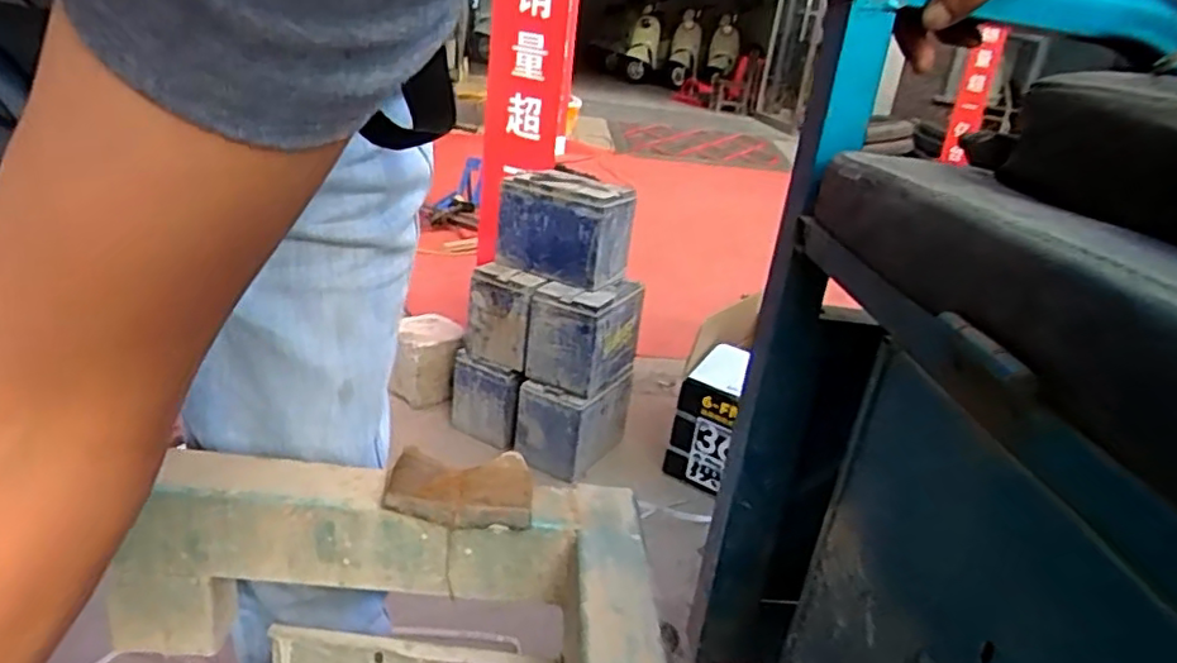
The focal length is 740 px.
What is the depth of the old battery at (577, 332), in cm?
148.0
